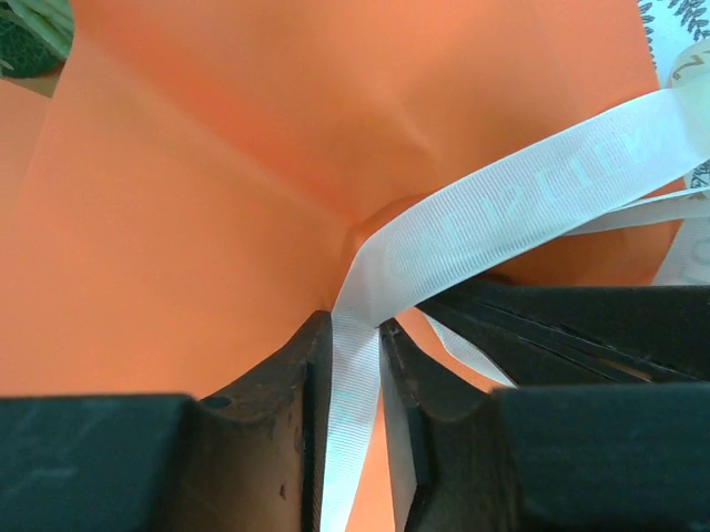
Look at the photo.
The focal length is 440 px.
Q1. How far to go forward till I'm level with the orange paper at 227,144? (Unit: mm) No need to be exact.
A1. 39 mm.

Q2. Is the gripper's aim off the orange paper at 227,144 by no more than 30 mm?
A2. No.

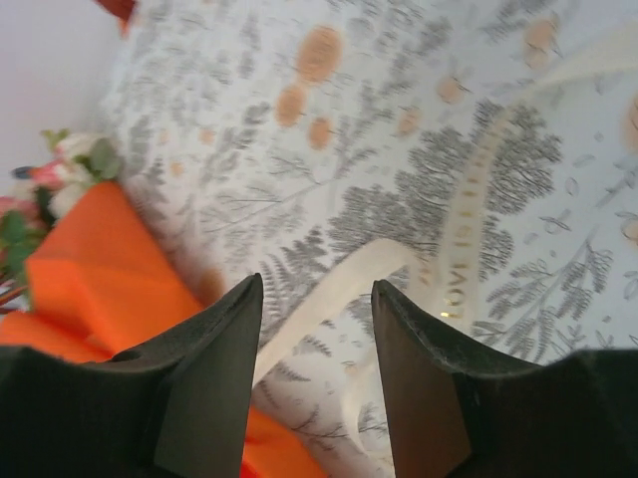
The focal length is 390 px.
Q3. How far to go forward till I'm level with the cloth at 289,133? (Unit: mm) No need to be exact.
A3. 166 mm.

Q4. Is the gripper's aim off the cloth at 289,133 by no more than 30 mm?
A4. No.

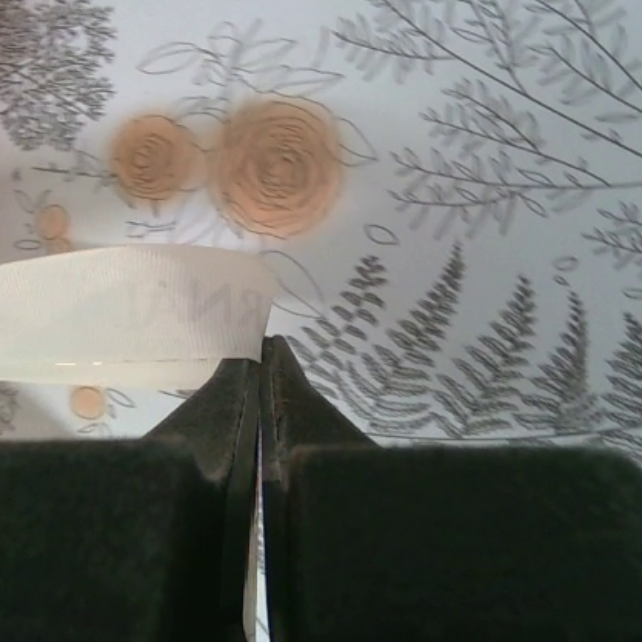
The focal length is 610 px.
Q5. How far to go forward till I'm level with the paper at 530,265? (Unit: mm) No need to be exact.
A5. 18 mm.

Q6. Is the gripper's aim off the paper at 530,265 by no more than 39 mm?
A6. No.

